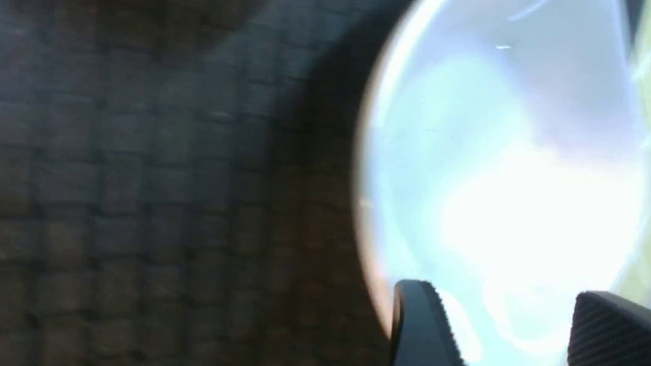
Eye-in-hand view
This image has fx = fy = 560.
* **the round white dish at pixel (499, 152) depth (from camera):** 18 cm
